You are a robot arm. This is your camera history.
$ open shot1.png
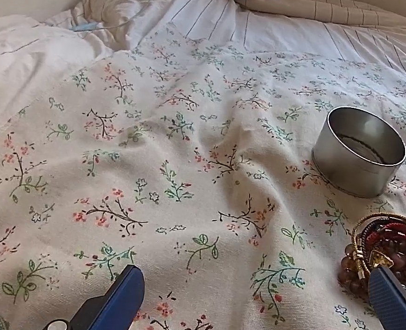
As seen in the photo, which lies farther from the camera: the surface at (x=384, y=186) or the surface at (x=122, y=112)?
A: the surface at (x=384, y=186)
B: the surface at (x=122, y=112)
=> B
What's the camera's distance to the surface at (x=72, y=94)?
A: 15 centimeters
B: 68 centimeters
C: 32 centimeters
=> C
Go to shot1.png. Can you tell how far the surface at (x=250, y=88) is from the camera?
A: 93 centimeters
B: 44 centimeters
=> B
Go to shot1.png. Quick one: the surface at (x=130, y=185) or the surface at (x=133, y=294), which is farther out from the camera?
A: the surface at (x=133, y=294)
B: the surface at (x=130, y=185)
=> B
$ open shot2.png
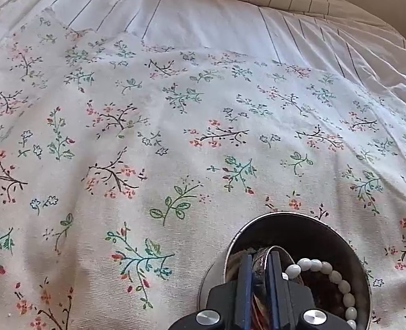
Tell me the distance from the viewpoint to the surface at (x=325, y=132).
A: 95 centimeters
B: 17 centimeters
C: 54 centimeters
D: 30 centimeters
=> D
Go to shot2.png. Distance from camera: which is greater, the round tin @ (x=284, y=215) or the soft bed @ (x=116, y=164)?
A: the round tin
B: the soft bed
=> B
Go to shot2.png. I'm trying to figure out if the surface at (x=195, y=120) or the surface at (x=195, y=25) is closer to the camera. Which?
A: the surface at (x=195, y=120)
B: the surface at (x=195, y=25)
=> A
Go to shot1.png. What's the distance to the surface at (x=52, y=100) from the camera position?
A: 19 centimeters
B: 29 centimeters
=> B
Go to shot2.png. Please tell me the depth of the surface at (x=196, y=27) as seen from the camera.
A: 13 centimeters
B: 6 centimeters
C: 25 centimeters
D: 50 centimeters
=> D
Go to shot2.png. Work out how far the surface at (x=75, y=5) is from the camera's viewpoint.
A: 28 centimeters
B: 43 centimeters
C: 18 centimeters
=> B
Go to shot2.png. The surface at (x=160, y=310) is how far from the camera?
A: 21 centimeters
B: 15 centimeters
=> B
